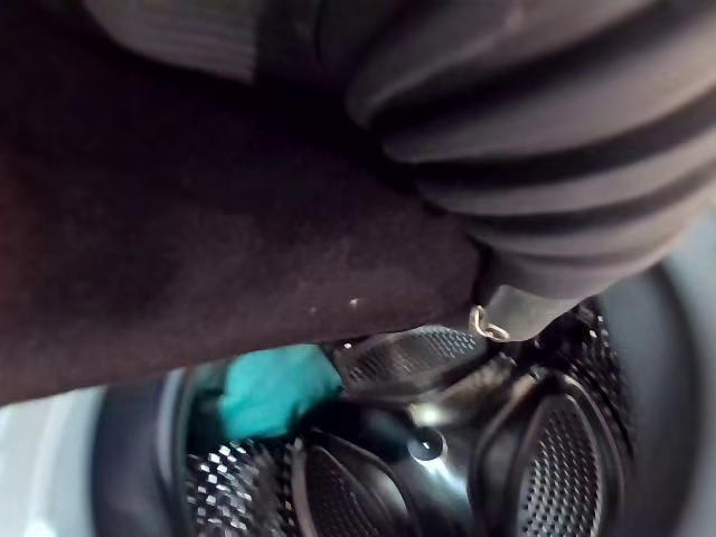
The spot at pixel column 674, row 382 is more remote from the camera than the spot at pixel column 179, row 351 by 6 centimeters.
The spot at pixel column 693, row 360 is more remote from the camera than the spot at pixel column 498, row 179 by 7 centimeters.
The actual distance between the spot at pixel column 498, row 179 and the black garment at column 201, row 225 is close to 6 centimeters.
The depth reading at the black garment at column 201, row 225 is 6 centimeters.
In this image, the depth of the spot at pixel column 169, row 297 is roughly 6 centimeters.
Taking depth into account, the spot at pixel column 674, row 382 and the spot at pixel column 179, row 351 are 18 centimeters apart.
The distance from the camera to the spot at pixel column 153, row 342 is 7 centimeters.
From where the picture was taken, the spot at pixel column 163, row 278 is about 6 centimeters away.
